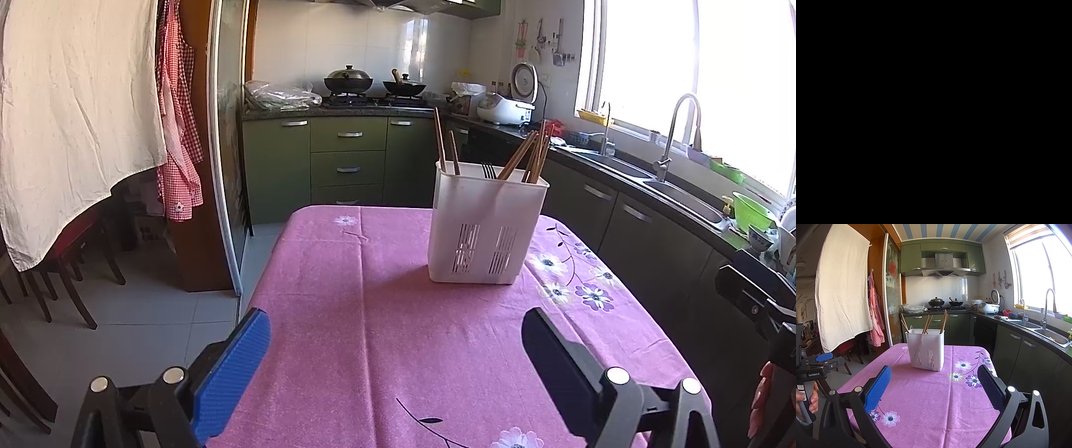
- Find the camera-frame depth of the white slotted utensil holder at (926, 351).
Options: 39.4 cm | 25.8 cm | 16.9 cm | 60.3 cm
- 39.4 cm
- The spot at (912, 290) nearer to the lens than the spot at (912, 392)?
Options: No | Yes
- No
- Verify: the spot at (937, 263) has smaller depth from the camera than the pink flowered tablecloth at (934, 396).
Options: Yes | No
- No
